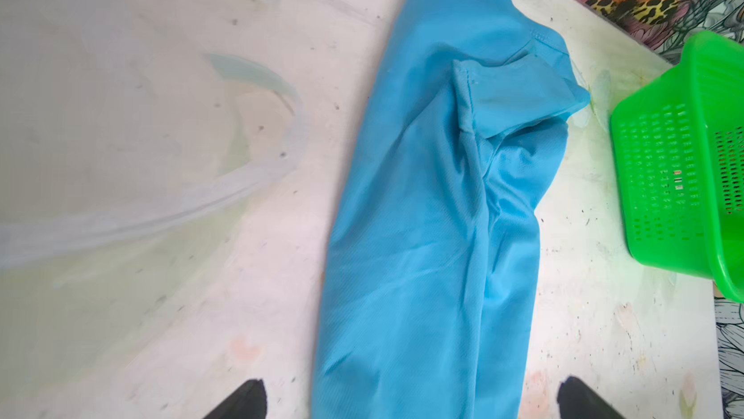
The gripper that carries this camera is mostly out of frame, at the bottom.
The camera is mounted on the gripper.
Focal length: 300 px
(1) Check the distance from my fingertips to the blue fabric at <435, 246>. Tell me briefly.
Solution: About 5.4 inches.
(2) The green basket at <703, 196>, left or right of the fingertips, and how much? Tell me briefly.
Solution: 11.1 inches to the right or so.
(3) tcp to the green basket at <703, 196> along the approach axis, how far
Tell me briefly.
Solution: About 8.1 inches along the axis.
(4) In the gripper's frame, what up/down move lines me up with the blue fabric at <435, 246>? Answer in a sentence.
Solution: Move the gripper 1.0 inches down.
